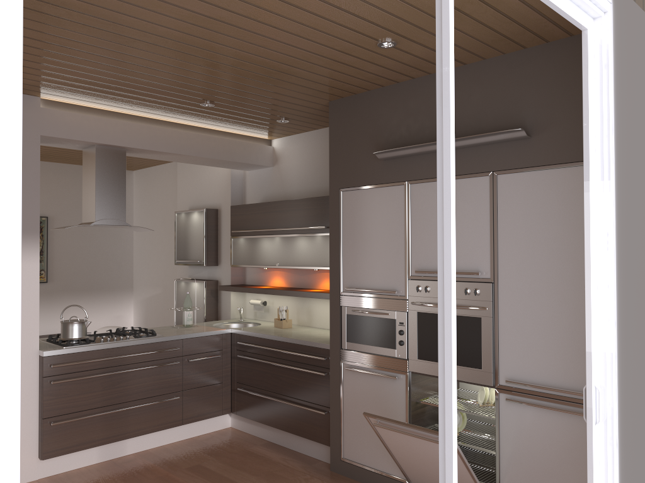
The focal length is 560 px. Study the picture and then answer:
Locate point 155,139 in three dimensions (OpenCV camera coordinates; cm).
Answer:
(-137, -84, 460)

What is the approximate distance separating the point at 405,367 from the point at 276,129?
2.51 metres

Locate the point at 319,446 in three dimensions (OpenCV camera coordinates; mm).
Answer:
(-22, 1567, 4268)

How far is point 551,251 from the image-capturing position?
2.94 meters

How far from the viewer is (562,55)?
291 cm

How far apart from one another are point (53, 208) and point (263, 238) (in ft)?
10.7

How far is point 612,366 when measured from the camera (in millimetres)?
2226

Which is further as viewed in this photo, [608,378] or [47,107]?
[47,107]

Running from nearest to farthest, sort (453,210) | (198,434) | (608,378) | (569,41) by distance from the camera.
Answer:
(453,210) → (608,378) → (569,41) → (198,434)

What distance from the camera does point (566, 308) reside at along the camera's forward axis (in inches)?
114

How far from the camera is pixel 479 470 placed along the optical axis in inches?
148

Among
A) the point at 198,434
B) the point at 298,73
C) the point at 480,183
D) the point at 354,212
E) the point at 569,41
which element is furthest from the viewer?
the point at 198,434

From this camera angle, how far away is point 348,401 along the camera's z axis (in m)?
3.95

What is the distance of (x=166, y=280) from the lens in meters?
6.92

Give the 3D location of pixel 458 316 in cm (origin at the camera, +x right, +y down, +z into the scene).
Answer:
(81, 45, 332)

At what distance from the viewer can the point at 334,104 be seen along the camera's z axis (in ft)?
13.4

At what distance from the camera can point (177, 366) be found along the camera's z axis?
4.62m

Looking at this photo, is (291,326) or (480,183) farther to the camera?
(291,326)

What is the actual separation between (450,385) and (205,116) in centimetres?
364

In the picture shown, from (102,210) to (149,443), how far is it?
191 centimetres

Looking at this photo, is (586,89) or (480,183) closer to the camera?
(586,89)

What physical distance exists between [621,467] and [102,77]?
11.4ft

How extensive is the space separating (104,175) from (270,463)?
101 inches
